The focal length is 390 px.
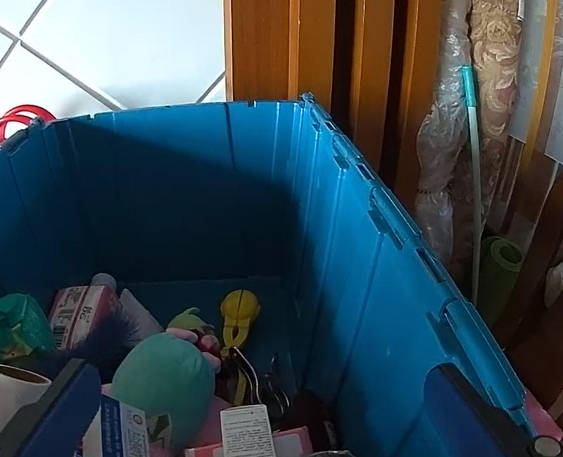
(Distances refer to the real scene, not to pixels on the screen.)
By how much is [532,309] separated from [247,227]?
798 millimetres

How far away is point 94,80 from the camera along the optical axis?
0.704 metres

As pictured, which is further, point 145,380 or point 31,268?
point 31,268

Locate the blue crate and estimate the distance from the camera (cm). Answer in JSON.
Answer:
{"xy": [158, 204], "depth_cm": 56.1}

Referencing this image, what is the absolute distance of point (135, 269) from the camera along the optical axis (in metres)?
0.605

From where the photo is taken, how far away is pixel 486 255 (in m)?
1.088

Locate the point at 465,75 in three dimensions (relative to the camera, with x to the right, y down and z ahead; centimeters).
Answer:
(46.7, -39.1, 85.6)

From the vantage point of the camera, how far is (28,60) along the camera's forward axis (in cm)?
62.0

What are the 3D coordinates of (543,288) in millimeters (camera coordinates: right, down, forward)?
(675, 143, 829)

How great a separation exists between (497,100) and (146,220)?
36.24 inches

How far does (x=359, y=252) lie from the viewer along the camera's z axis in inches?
10.98

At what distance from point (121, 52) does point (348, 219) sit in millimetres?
653

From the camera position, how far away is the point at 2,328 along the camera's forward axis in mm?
278

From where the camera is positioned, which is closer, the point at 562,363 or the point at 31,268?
the point at 31,268

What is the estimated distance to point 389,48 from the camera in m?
0.757

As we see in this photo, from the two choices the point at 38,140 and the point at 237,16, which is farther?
the point at 237,16

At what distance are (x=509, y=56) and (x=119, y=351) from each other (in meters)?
1.086

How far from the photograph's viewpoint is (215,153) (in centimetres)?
53.8
